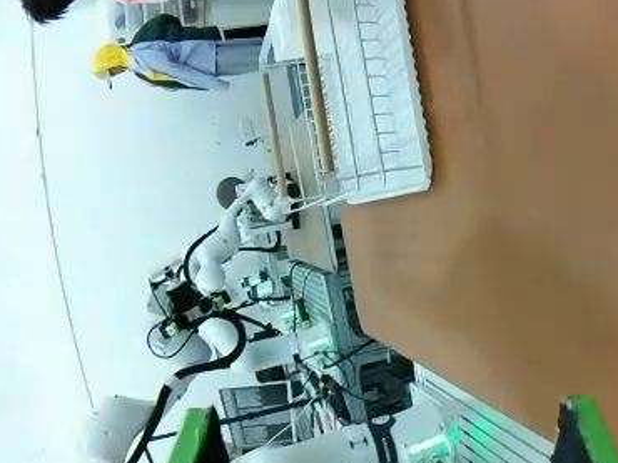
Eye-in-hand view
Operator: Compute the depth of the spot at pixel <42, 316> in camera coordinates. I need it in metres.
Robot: 4.842 m
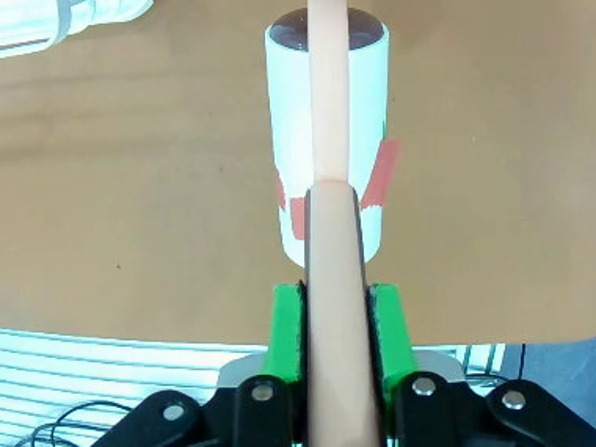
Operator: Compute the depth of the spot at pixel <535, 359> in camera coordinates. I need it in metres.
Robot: 1.528 m
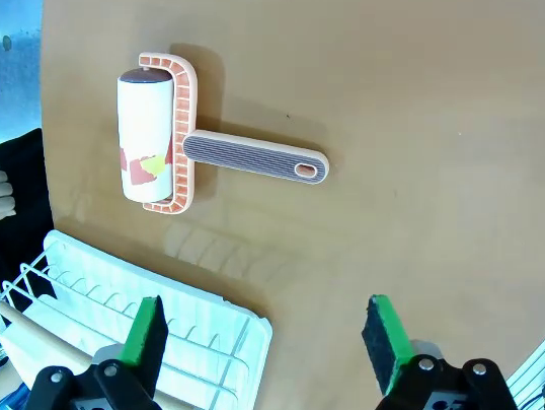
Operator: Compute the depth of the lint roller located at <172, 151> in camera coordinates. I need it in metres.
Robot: 0.282 m
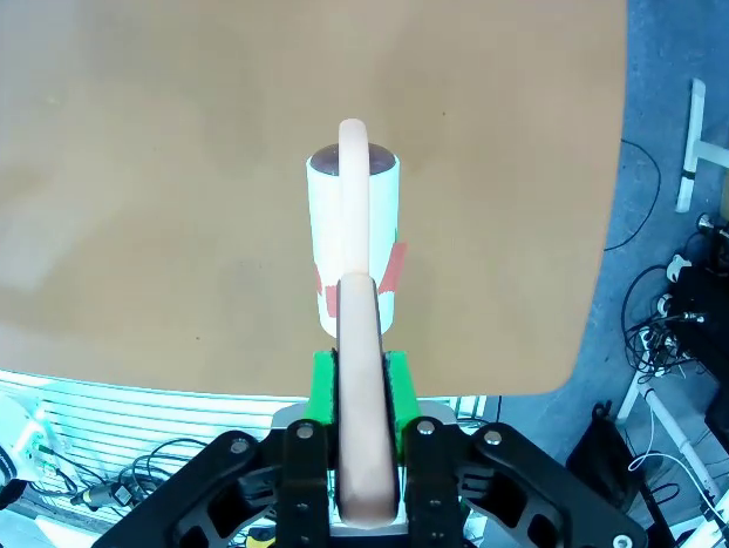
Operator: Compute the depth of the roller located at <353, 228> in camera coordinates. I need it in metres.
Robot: 0.172 m
